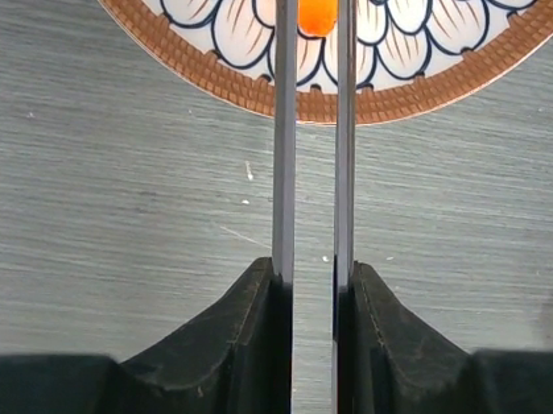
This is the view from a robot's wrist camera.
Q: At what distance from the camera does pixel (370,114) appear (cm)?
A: Somewhere near 20.3cm.
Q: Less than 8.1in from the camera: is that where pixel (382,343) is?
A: Yep
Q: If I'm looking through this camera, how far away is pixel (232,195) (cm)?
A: Maybe 26.3cm.
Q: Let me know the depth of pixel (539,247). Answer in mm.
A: 285mm or so.
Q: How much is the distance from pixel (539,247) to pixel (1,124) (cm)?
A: Straight line: 28.3cm.
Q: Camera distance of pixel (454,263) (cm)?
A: It's roughly 28.9cm from the lens.
